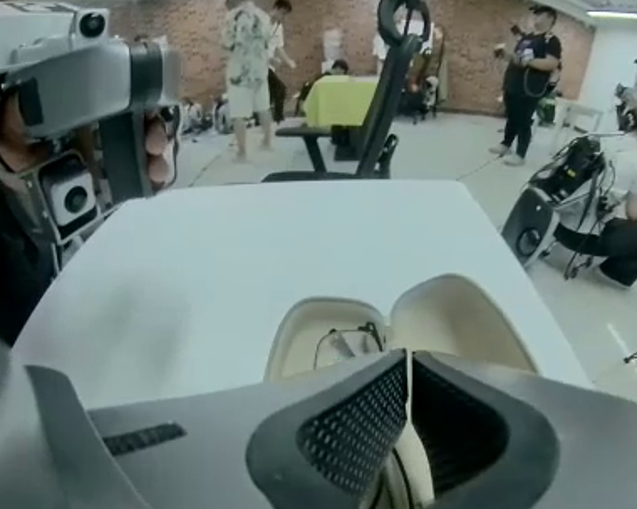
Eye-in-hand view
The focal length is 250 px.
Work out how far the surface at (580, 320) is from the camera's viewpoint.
Somewhere near 83.0 cm.
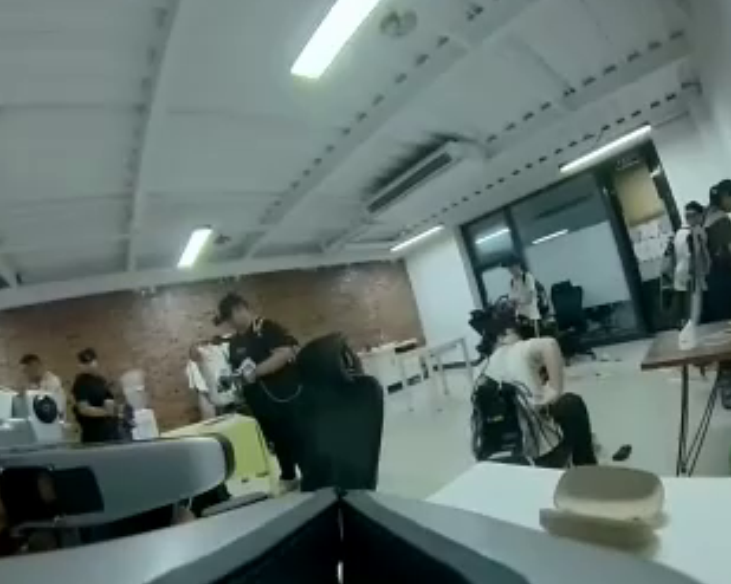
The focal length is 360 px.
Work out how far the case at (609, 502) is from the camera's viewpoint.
Somewhere near 44.5 cm.
